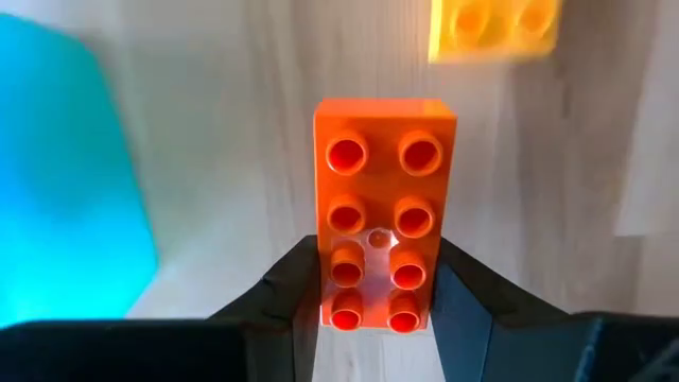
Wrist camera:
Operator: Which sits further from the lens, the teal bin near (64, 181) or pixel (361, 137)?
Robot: teal bin near (64, 181)
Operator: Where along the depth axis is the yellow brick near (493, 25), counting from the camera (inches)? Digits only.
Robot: 3.7
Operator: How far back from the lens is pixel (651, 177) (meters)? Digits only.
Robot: 0.119
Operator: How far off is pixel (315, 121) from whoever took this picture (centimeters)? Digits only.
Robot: 7.6
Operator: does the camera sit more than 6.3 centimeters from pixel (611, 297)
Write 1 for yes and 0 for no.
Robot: 1
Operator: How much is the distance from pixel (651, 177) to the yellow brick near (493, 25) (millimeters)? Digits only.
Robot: 82
